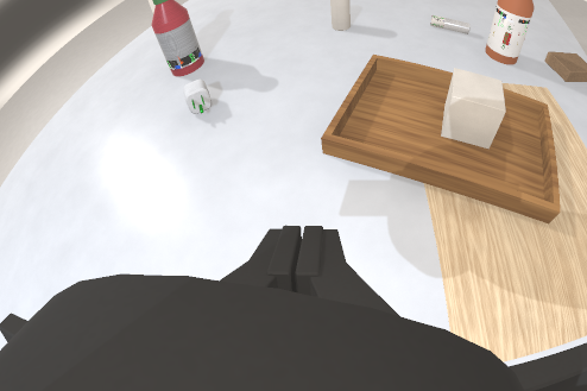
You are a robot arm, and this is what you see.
1. Before grasping the cube located at (473, 108), does the gripper need to go left? Answer yes or no.
No.
2. I want to touch the charger located at (197, 96). How should I move, in my own frame?
Left by 16.0 centimeters / up by 5.0 centimeters / forward by 27.4 centimeters.
3. What translation, sideways and vertical only, points the jaws at the bottle located at (176, 35)?
Left by 22.2 centimeters / up by 14.9 centimeters.
4. Should you shift left or right to be lined up with the tray located at (415, 128)?
Right.
5. Would the gripper still be short of the tray located at (415, 128) after advancing 60 centimeters in the direction it points? Answer yes or no.
No.
6. does the spot at (144, 151) fall within 70 centimeters of gripper tips
Answer yes or no.
Yes.
7. distance camera the bottle located at (176, 35)
36.6 centimeters.
